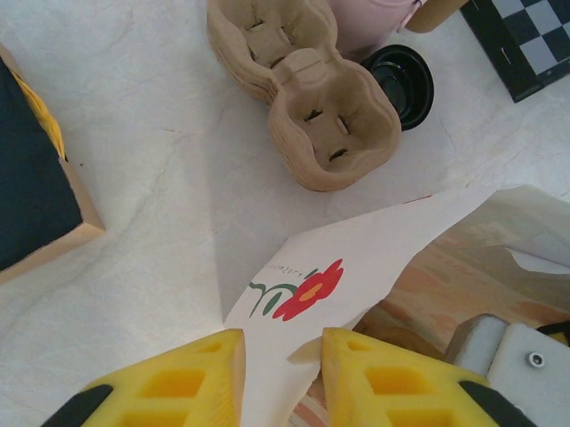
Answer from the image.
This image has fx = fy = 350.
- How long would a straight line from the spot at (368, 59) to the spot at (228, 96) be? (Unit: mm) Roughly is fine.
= 152
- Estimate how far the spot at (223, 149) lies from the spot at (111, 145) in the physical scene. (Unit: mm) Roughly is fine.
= 109
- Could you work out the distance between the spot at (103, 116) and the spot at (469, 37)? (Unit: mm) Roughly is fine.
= 462
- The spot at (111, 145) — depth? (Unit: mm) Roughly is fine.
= 343
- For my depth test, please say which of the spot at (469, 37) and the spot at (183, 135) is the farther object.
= spot at (469, 37)
